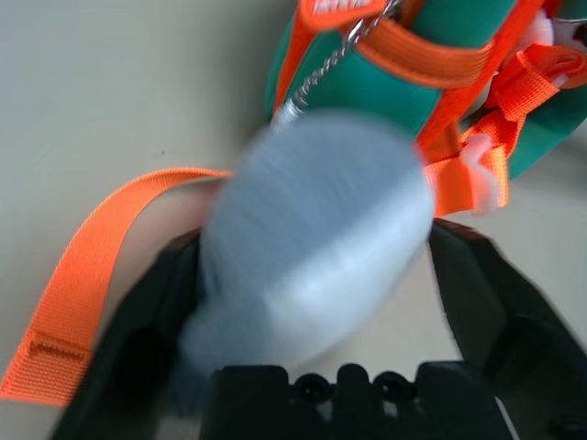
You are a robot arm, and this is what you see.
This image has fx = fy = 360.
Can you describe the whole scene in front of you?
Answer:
A blurry grey-and-white object, which looks like a soft toy, is between my two black gripper fingers. Behind it is a green item with orange straps and trim, and a silver chain runs down from it towards the grey object. An orange strap loops out to the left over a plain, pale surface.
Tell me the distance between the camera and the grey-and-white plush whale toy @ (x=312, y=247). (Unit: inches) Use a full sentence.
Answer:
The estimated depth of the grey-and-white plush whale toy @ (x=312, y=247) from the camera is 3.6 in.
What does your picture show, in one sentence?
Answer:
It shows a blurred grey-and-white object between my black gripper fingers, with a green and orange item with straps behind it on a pale surface.
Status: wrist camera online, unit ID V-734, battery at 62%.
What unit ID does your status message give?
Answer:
The unit ID is V-734.
